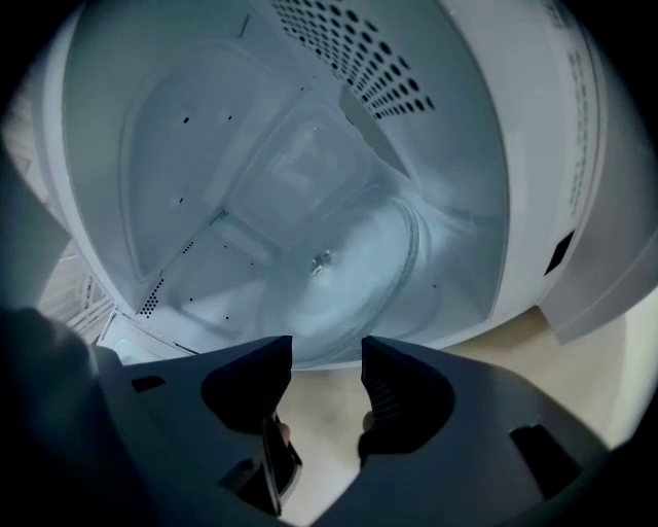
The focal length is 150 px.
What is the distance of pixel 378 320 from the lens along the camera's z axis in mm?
112

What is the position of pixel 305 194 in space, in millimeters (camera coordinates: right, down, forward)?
(-49, -131, 283)

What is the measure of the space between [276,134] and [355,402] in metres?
0.37

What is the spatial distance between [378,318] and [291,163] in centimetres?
27.4

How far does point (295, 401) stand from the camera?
161 mm

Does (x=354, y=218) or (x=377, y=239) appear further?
(x=354, y=218)

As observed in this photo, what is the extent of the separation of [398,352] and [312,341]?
10.9 centimetres

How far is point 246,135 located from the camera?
165 millimetres

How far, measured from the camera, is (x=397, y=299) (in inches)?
4.33

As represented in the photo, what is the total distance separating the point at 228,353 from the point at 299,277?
0.19 m

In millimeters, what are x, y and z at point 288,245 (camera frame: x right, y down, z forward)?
(-101, -37, 354)

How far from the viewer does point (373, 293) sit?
0.13m

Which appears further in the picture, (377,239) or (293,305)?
(293,305)

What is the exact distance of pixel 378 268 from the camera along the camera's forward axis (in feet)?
0.47

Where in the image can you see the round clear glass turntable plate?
(339, 289)

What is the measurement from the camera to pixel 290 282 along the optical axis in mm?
262

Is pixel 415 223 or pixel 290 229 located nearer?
pixel 415 223

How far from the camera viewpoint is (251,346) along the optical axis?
0.07m
